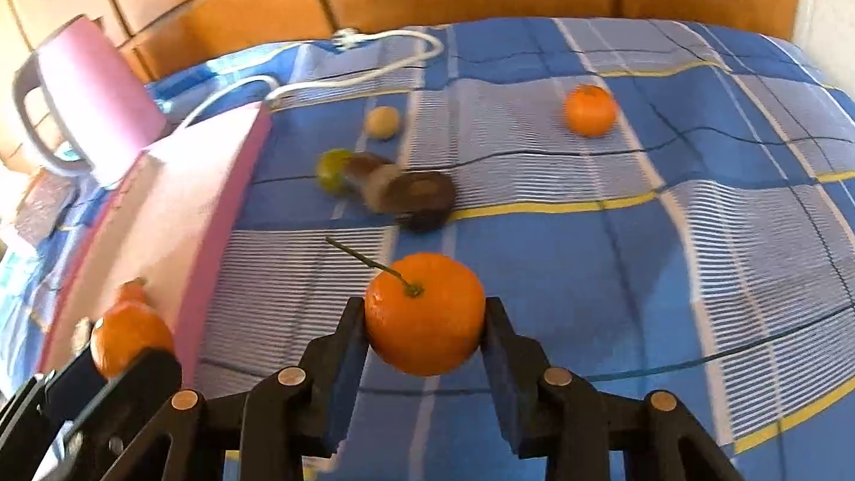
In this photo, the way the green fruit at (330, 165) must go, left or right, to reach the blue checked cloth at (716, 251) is right.
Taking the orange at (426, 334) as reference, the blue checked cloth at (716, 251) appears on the right side in the photo.
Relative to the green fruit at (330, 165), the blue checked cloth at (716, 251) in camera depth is closer.
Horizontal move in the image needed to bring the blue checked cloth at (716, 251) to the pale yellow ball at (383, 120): left.
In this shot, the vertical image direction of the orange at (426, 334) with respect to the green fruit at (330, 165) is down.
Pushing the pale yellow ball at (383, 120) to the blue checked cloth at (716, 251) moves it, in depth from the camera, closer
